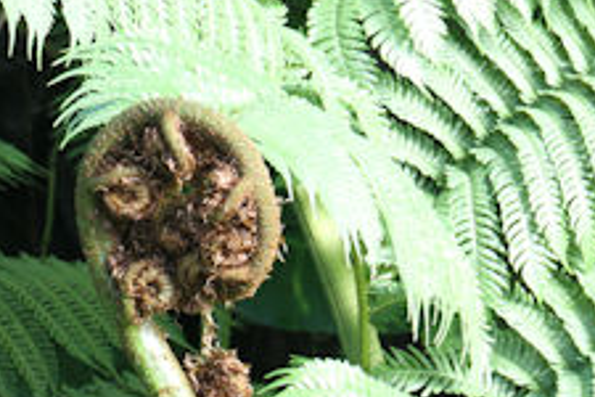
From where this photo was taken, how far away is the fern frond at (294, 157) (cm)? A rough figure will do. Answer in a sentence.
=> The fern frond at (294, 157) sits 119cm from the camera.
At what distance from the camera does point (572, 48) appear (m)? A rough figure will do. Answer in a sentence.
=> Measured from the camera, point (572, 48) is 1.49m away.
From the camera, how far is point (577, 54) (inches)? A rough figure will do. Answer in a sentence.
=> Relative to the camera, point (577, 54) sits at a depth of 59in.
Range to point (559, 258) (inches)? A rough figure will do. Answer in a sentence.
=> From the viewpoint of this photo, point (559, 258) is 58in away.
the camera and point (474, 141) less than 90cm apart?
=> No
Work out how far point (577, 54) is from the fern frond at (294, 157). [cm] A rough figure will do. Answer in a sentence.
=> Point (577, 54) and the fern frond at (294, 157) are 37cm apart.
